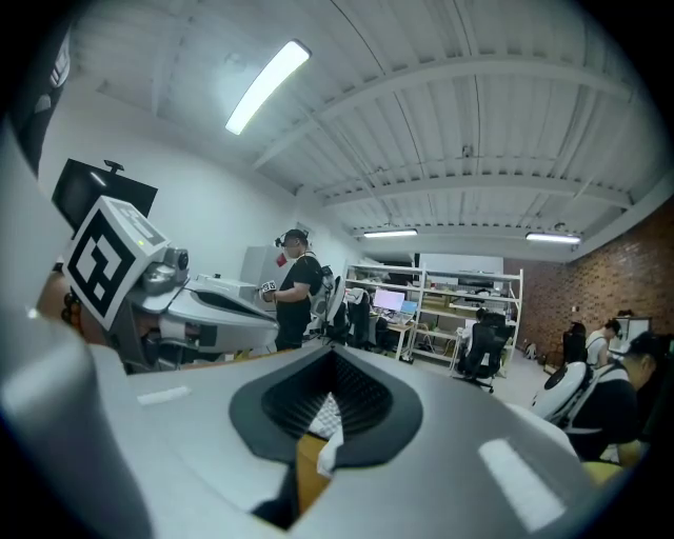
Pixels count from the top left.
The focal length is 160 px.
The photo places the surface at 220,285 at a depth of one hundred four centimetres.
The photo places the surface at 256,277 at a depth of one hundred eighty-five centimetres.
Measured in 3D, the distance from the surface at 220,285 to the surface at 256,277 is eighty-two centimetres.
